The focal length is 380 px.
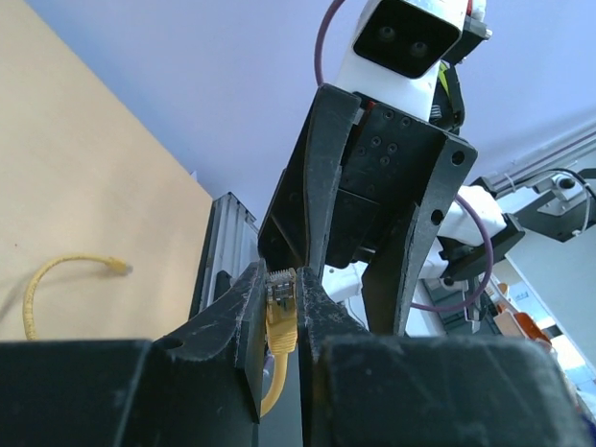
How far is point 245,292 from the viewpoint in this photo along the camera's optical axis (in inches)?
4.32

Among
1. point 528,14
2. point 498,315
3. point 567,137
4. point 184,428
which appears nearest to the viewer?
point 184,428

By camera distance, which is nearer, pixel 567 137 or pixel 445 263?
pixel 445 263

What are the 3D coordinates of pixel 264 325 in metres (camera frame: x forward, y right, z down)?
(0.131, -0.012, 0.036)

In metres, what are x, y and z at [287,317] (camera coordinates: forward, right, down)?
(0.145, -0.004, 0.037)

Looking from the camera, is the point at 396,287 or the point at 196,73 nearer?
the point at 396,287

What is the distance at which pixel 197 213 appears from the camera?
65.6 centimetres

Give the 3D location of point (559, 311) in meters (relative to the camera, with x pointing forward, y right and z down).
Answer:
(2.200, 1.551, 0.521)

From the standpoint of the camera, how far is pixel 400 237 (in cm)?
19.5

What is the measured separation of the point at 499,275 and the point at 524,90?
211.8cm

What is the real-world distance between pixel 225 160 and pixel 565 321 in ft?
7.618

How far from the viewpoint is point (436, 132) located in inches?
7.79

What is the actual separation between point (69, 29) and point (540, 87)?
79.3 centimetres

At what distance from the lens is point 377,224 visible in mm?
223

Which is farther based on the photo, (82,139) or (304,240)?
(82,139)

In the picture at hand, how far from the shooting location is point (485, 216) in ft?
1.404

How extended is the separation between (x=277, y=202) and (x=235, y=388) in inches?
5.47

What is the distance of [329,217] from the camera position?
0.176 m

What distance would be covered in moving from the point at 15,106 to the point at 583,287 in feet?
8.858

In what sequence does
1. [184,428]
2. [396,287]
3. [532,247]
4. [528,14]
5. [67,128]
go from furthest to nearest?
[532,247], [528,14], [67,128], [396,287], [184,428]

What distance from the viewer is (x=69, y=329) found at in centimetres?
34.0

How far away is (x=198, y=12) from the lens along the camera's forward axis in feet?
1.912

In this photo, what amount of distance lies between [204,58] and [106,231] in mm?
346
